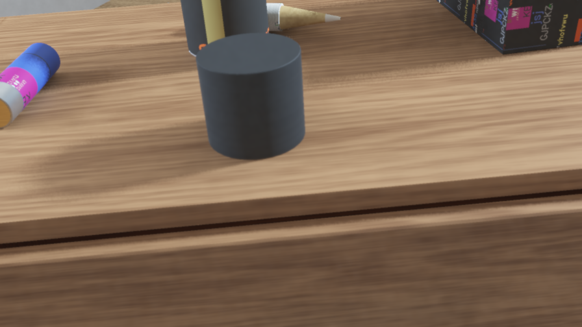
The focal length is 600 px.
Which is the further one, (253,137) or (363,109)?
(363,109)

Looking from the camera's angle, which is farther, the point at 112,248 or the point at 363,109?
the point at 363,109

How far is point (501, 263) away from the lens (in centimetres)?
26.7

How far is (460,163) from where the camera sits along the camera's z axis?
0.27m

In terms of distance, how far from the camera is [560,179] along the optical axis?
0.26m

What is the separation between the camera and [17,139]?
12.18 inches

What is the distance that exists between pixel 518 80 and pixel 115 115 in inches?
8.71

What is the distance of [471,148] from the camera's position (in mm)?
276

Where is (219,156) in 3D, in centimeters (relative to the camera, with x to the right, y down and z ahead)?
(-3.4, -0.3, 28.3)

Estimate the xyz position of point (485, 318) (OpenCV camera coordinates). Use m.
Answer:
(0.093, 0.074, 0.286)

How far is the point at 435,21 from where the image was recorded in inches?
16.30

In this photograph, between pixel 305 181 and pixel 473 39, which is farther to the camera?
pixel 473 39

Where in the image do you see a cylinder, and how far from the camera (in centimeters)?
(252, 95), 26.0 centimeters

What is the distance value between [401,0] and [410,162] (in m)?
0.23

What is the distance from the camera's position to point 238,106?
0.865 ft

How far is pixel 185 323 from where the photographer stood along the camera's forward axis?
273mm

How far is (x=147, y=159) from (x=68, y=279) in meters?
0.07

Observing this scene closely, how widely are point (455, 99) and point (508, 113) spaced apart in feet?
0.10
